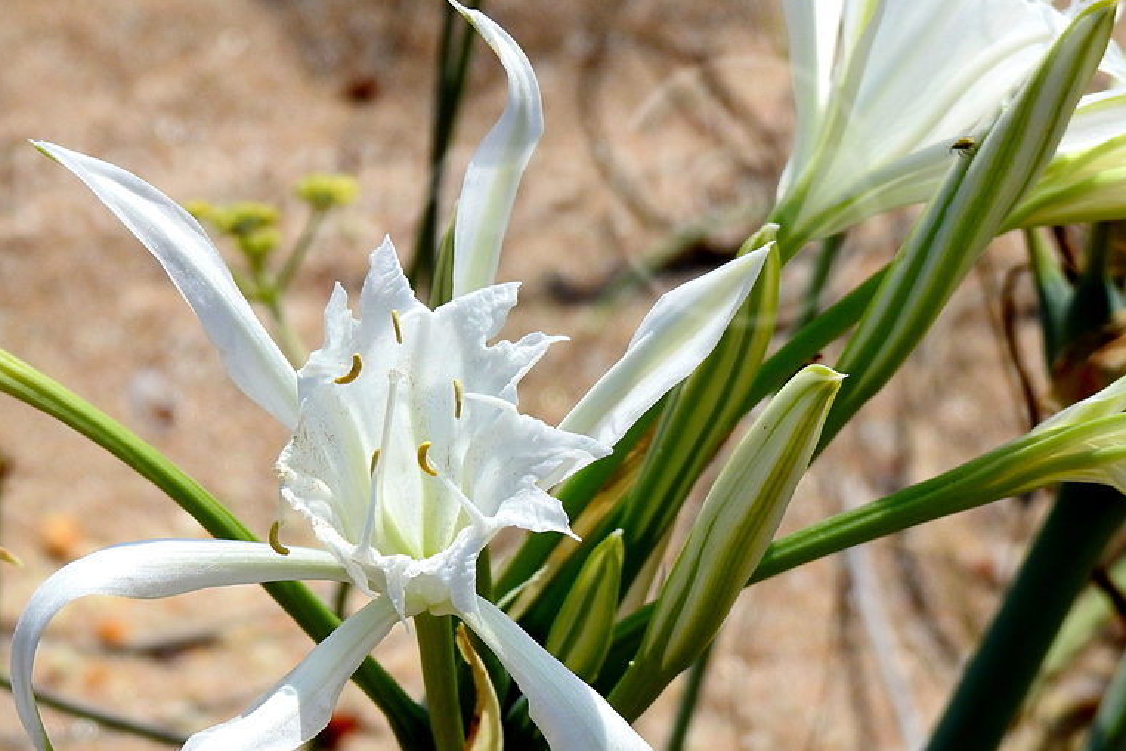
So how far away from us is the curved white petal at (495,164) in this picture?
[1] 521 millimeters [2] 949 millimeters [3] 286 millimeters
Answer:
3
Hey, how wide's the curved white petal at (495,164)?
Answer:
9 millimeters
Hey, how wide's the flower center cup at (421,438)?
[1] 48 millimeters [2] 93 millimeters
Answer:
1
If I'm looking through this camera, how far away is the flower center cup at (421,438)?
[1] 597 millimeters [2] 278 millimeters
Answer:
2
